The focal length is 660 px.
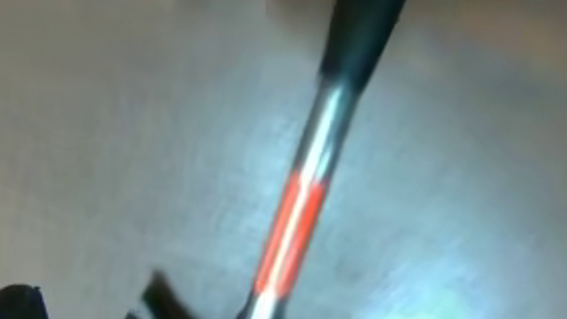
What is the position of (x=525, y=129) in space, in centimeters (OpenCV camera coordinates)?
(6.0, -0.7, 15.7)

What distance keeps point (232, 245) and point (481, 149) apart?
0.074 metres

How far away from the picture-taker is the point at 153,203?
0.620 ft

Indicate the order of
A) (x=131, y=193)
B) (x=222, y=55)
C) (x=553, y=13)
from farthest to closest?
(x=131, y=193) → (x=222, y=55) → (x=553, y=13)

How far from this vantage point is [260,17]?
0.535 ft

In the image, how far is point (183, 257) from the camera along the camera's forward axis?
192 mm

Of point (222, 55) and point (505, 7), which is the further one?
point (222, 55)

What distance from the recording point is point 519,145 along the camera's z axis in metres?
0.158

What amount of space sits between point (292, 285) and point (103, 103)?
0.073 meters

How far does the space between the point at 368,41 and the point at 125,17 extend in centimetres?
6.6

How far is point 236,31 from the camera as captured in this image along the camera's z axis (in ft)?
0.544

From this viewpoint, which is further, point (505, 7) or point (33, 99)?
point (33, 99)

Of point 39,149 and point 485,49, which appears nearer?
point 485,49

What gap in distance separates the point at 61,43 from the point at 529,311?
14.5 cm

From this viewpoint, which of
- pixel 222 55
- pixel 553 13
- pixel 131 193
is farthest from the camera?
pixel 131 193

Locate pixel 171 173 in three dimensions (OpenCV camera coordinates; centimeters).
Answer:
(-3.0, 0.3, 18.4)

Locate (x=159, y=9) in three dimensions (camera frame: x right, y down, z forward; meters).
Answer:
(-0.032, -0.039, 0.169)

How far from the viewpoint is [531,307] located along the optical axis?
6.79 inches

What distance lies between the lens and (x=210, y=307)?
0.196 metres

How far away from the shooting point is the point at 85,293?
205 millimetres

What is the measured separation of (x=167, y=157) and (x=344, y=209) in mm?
50

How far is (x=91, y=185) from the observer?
19.2 cm
